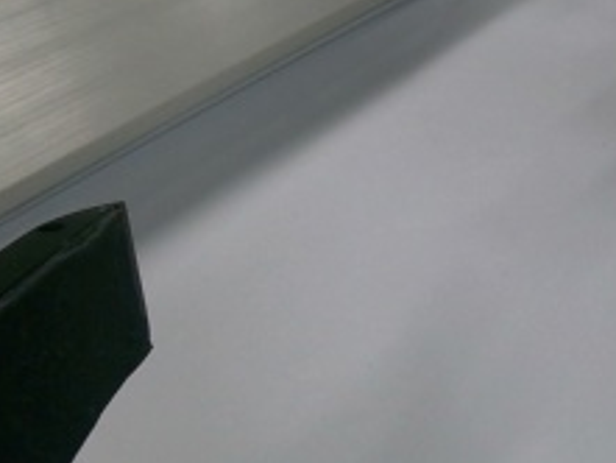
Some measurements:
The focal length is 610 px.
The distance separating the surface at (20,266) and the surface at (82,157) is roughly 174 mm.
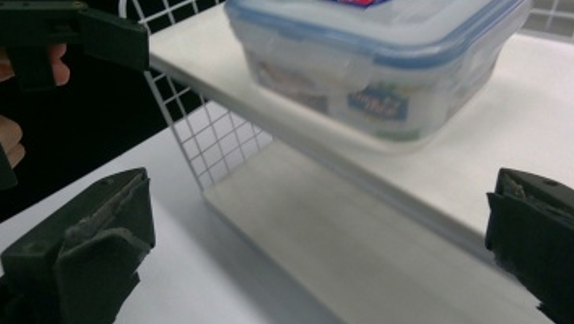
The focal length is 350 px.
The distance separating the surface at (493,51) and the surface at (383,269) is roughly 217 mm.
